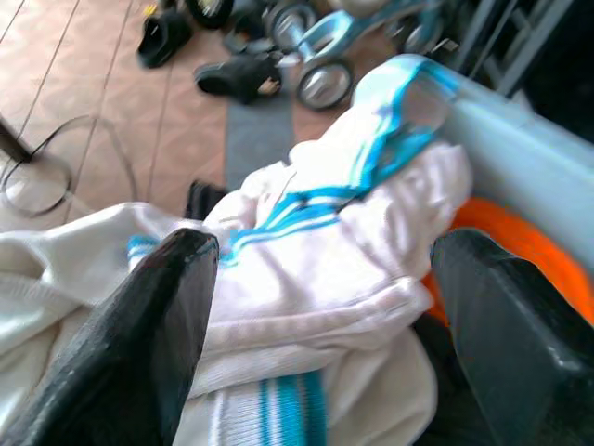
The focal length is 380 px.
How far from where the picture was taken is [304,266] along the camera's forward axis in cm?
18.0

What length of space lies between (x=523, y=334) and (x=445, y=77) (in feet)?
0.77

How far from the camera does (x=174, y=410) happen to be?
7.3 cm

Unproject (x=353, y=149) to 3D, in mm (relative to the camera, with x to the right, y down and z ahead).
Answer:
(34, -43, 235)

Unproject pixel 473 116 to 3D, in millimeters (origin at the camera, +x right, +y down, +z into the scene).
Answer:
(118, -68, 254)

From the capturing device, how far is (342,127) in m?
0.27

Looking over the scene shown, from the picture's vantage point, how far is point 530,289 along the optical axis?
0.221 feet

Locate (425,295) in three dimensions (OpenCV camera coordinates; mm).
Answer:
(63, 38, 187)

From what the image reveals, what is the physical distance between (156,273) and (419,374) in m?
0.15

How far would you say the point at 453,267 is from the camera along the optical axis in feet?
0.31

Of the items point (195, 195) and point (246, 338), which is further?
point (195, 195)

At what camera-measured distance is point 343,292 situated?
17.0 centimetres

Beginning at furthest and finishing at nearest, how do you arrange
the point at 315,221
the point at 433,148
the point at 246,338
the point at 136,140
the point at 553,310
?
1. the point at 136,140
2. the point at 433,148
3. the point at 315,221
4. the point at 246,338
5. the point at 553,310

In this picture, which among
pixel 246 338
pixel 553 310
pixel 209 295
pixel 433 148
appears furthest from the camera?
pixel 433 148

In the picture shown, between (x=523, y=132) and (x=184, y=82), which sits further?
(x=184, y=82)

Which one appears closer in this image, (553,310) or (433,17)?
(553,310)

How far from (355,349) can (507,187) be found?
0.550ft

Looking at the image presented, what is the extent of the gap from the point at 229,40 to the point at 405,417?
1.25 meters

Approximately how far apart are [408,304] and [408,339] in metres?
0.03

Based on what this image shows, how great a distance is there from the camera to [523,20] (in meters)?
0.91

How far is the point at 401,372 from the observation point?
177mm

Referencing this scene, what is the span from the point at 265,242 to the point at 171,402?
0.424ft

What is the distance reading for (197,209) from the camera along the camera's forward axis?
0.26 m
